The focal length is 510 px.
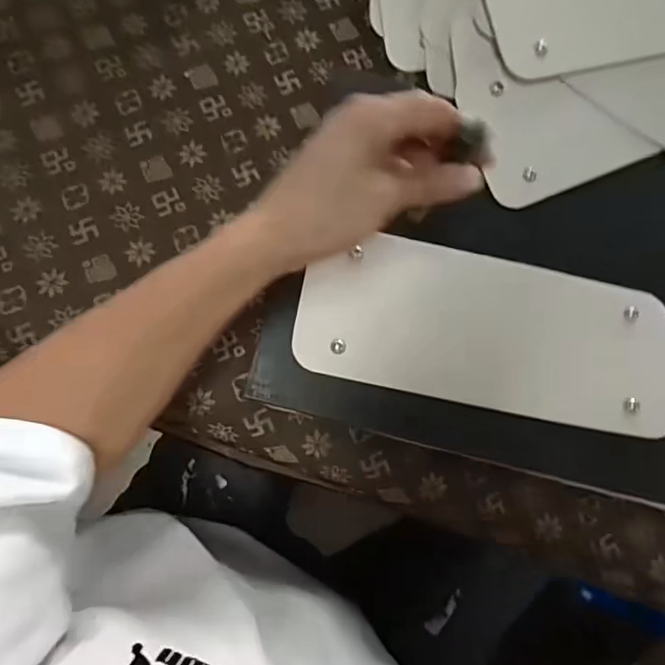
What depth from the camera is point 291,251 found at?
30.0 centimetres

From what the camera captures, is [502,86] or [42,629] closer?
[42,629]

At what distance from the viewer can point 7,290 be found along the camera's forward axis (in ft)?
1.241

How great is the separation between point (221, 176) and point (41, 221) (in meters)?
0.144

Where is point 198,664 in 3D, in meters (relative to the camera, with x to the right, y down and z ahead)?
(-0.056, 0.138, 0.211)

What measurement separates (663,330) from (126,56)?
0.500 meters

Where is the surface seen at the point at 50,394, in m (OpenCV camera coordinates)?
(-0.148, 0.032, 0.262)

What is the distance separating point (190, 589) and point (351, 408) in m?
0.230

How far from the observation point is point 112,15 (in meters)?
0.431

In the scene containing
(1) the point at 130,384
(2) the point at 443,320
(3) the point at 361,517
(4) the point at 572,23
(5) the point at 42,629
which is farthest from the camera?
(3) the point at 361,517

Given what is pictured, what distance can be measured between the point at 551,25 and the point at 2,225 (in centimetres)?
47.1

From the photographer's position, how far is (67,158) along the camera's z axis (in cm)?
40.3

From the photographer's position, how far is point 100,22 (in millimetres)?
429

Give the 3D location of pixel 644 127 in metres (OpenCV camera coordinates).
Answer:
(0.274, -0.180, 0.461)

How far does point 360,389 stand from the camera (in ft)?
1.577

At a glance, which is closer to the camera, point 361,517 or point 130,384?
point 130,384

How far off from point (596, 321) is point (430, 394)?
0.504 feet

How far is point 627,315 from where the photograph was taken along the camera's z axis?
16.90 inches

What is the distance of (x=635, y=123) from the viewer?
461 mm

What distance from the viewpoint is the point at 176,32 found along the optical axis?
1.427 ft

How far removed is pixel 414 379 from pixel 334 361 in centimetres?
6.3

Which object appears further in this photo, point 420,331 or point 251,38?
point 251,38

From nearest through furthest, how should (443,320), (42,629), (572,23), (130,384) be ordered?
1. (42,629)
2. (130,384)
3. (443,320)
4. (572,23)
